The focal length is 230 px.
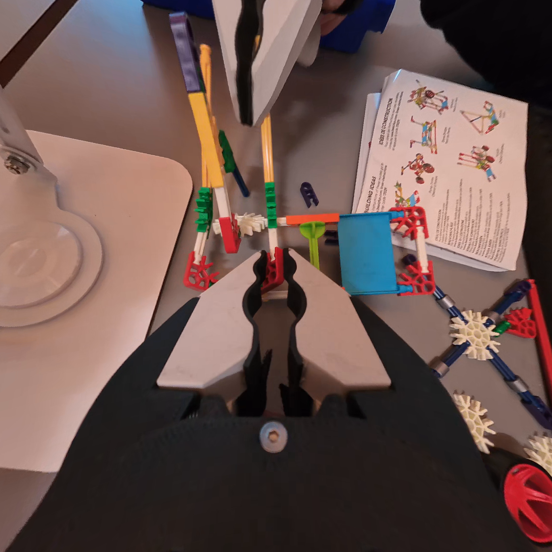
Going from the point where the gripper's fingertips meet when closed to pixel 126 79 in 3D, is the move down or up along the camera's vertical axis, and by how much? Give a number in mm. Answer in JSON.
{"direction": "up", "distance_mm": 180}

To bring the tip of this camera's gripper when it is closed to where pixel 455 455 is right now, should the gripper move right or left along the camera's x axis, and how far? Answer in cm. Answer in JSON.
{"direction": "right", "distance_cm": 3.8}

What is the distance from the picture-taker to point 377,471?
0.04 meters

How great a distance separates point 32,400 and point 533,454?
32.7 centimetres

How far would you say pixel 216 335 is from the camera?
0.08m

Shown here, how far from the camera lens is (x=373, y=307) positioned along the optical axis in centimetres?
18.7

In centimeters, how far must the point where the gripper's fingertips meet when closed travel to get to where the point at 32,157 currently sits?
18.5

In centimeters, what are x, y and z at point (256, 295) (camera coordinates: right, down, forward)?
(-0.9, 0.9, 10.4)

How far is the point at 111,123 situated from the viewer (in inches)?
8.34

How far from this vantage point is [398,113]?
23.3 centimetres

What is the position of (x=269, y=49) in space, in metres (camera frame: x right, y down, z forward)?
(-0.003, -0.117, 0.120)

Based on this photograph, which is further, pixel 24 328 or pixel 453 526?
pixel 24 328

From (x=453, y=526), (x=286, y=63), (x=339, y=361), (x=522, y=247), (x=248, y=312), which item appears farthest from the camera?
(x=522, y=247)

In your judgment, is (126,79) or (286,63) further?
(126,79)

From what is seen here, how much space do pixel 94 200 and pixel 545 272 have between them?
387 millimetres

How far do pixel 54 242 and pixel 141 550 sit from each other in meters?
0.19

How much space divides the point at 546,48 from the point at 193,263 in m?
0.38

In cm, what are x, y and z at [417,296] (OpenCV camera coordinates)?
(11.9, 1.7, 19.4)

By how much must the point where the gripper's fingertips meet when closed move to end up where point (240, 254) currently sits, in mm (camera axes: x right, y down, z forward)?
(-29, -2, 36)

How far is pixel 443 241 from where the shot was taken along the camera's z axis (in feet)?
0.65

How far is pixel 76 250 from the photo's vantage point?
0.16 metres

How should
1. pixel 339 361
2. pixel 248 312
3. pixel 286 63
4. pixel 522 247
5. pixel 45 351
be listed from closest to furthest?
pixel 339 361 < pixel 248 312 < pixel 286 63 < pixel 45 351 < pixel 522 247

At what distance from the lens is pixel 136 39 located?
0.25 meters

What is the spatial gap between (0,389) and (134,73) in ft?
0.95

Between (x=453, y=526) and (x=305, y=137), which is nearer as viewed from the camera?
(x=453, y=526)

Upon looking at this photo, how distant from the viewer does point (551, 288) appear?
0.652 ft

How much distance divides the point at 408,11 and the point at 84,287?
538 millimetres
